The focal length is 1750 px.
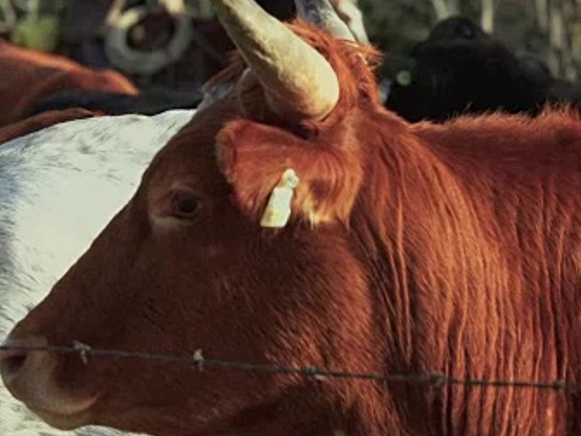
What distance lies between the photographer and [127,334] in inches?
120

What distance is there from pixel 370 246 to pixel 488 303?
24 cm

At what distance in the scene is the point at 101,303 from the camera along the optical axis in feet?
10.0

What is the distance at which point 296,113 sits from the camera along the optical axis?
2.90m

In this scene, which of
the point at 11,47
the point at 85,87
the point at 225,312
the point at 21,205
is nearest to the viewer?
the point at 225,312

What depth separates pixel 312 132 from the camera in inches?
115

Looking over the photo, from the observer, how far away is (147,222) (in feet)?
9.97

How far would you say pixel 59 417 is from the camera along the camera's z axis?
3.12 m

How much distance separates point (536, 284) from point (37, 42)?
10244 millimetres

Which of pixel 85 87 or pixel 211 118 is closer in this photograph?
pixel 211 118

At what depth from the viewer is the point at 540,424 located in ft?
9.87

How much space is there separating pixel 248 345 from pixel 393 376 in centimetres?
25

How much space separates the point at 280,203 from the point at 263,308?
0.73 ft

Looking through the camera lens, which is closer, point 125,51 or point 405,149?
point 405,149

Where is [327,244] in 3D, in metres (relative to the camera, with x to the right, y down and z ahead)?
(0.06, 0.05, 2.95)

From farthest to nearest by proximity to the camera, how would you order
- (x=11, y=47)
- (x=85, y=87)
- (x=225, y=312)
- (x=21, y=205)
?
(x=11, y=47), (x=85, y=87), (x=21, y=205), (x=225, y=312)

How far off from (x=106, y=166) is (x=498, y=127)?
1.25m

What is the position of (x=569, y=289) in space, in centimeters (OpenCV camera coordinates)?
(49, 13, 306)

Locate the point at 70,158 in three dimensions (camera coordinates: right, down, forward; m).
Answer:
(-0.53, -0.14, 4.20)

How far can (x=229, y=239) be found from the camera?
9.72ft

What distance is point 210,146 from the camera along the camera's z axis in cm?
296

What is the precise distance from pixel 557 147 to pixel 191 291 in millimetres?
730

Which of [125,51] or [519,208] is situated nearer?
[519,208]
